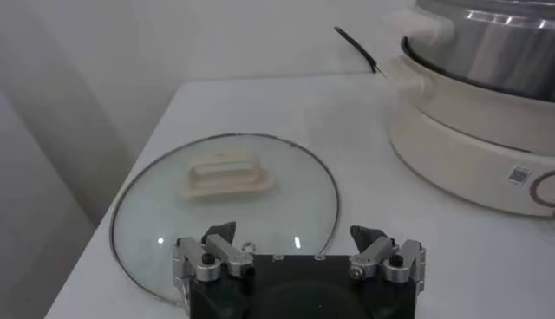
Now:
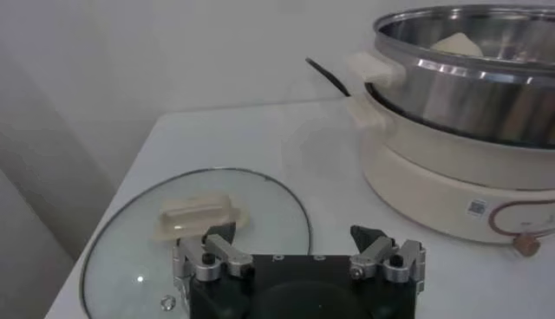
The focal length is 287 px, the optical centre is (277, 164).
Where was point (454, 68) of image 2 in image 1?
[510, 18]
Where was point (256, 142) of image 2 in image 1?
[280, 111]
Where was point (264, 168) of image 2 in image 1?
[289, 136]
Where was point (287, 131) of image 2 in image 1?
[312, 102]
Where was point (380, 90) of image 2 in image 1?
[419, 51]
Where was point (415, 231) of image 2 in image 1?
[447, 201]
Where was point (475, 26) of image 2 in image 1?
out of view
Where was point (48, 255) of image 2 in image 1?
[73, 217]
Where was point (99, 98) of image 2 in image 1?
[124, 63]
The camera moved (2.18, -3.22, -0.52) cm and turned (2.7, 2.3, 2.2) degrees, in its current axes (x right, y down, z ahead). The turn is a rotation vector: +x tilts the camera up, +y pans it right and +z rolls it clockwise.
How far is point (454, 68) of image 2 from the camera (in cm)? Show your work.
Same point in image 1: (510, 18)
Lens distortion: small
Corrected for the turn = (510, 18) rotated by (-2.7, -2.3, -2.2) degrees = (481, 31)
Disparity in y = 31 − 68 = -37 px
Pixels from centre = 31 − 164 = -133 px
Depth = (focal length × move down − pixels from centre × move ahead) / disparity = (287 × (-3.22) − (-133) × (-0.52)) / (-37) = (-924.14 − 69.16) / (-37) = -993.3 / (-37) = 26.8 cm
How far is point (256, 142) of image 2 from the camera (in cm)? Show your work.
Same point in image 1: (280, 111)
Lens distortion: small
Corrected for the turn = (280, 111) rotated by (-2.7, -2.3, -2.2) degrees = (267, 125)
Disparity in y = 125 − 142 = -17 px
Pixels from centre = 125 − 164 = -39 px
Depth = (focal length × move down − pixels from centre × move ahead) / disparity = (287 × (-3.22) − (-39) × (-0.52)) / (-17) = (-924.14 − 20.28) / (-17) = -944.42 / (-17) = 55.6 cm
